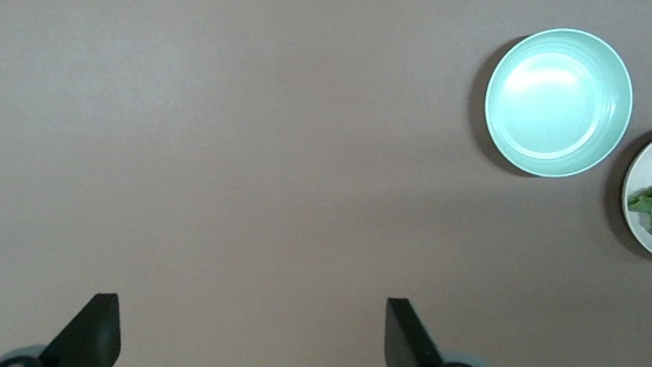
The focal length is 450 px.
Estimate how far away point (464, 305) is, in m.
0.660
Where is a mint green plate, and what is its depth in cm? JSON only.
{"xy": [560, 97], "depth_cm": 62.1}
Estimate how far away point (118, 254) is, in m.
0.652
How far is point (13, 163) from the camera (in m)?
0.638
